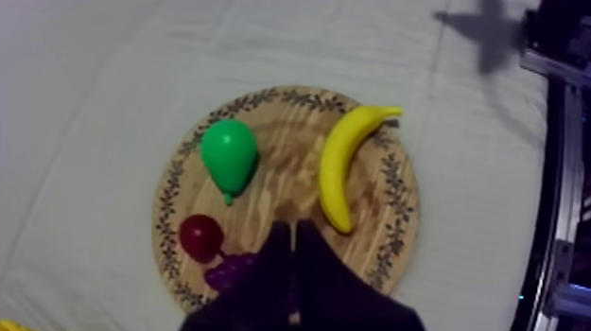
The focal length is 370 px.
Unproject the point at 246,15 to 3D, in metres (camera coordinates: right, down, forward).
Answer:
(-0.085, -0.261, 0.596)

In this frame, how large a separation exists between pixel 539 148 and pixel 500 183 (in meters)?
0.076

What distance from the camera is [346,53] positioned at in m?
0.508

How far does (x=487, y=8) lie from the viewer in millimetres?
479

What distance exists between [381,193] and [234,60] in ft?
1.023

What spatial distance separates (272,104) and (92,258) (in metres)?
0.346

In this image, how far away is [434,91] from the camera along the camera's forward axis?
449 millimetres

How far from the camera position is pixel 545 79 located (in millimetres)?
409

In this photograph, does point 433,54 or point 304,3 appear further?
point 304,3

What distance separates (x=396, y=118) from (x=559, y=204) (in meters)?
0.235

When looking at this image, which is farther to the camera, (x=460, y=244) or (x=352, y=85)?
(x=352, y=85)

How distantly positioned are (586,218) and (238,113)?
0.477 metres

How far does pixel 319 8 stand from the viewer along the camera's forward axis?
561mm

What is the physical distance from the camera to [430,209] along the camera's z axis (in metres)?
0.392

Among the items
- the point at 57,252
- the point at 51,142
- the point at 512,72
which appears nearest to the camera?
the point at 512,72

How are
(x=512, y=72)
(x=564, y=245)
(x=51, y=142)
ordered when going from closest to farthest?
(x=564, y=245) → (x=512, y=72) → (x=51, y=142)

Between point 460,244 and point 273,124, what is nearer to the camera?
point 460,244

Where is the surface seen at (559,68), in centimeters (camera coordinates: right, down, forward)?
(35.8, -13.1, 38.8)

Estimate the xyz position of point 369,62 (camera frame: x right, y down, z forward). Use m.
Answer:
(0.104, -0.143, 0.492)

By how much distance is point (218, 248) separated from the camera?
1.353 feet

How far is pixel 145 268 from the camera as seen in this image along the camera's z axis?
0.441m

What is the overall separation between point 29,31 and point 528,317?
0.795 m

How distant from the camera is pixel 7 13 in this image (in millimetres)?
399
